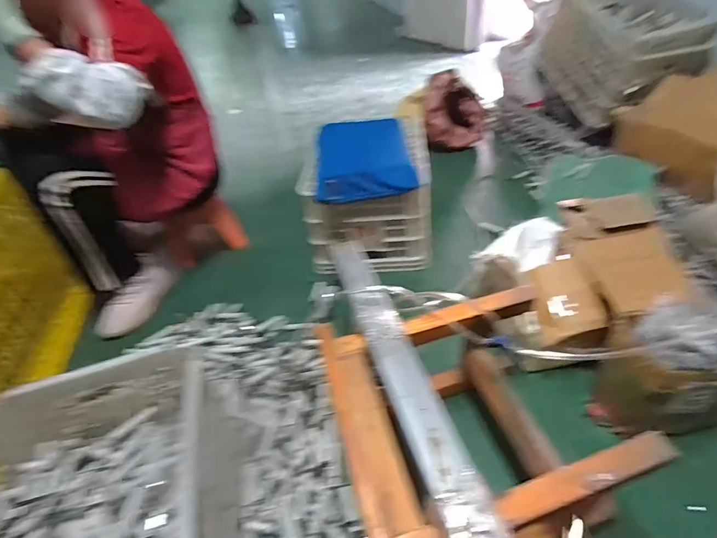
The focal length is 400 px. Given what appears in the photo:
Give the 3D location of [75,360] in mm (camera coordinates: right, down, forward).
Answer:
(-835, 271, 1240)

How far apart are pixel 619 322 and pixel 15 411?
3.570 feet

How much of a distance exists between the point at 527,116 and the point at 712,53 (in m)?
0.694

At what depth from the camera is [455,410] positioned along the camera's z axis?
0.863 meters

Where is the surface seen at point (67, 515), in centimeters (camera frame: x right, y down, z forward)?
(-40.9, 34.9, 59.2)

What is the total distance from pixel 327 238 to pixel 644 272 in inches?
31.56

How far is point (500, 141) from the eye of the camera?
6.120 ft

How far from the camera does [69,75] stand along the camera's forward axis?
837 mm

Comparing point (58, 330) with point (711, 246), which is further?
point (58, 330)

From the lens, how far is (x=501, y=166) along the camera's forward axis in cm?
161.9

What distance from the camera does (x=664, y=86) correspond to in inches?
49.40

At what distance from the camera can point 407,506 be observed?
48.8 cm

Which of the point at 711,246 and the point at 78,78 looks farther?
the point at 711,246

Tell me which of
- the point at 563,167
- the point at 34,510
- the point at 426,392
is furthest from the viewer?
the point at 563,167

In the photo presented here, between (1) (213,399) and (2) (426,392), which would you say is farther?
(1) (213,399)

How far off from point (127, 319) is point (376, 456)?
914 mm

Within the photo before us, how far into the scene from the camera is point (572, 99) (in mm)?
1662

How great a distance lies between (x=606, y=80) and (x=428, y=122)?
2.217 ft

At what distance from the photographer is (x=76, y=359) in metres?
1.244

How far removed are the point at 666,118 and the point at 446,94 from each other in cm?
82.3

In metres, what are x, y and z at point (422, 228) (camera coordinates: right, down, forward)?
(0.190, -0.118, 1.180)

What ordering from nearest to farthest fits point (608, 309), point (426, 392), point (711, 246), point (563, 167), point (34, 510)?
1. point (426, 392)
2. point (34, 510)
3. point (608, 309)
4. point (711, 246)
5. point (563, 167)

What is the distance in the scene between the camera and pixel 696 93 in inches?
46.72
